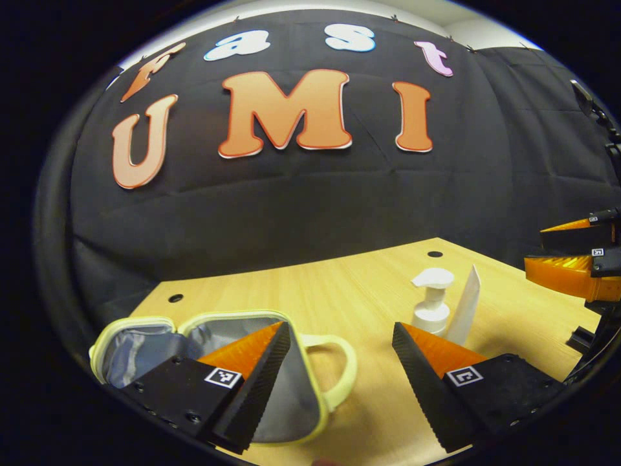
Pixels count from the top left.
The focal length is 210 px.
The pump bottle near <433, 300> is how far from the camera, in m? ~0.191m
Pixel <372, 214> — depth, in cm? ~64.0cm
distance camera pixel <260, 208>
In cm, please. ~57.2cm
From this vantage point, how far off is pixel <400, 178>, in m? ~0.604m
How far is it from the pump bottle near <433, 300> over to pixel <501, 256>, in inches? ~30.4in
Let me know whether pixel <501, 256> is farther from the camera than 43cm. yep
